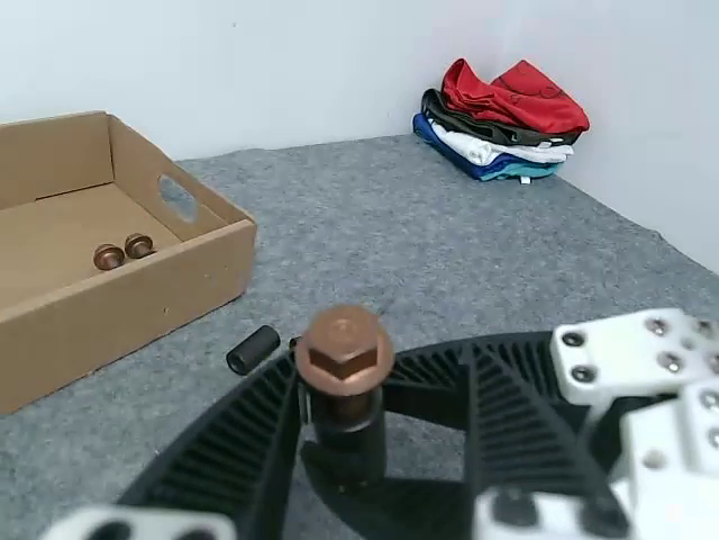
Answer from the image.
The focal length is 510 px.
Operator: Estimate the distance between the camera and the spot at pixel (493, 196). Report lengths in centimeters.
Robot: 62.4 centimetres
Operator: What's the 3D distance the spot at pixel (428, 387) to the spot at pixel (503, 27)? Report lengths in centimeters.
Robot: 70.9 centimetres
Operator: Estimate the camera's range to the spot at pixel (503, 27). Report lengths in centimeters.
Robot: 71.5 centimetres
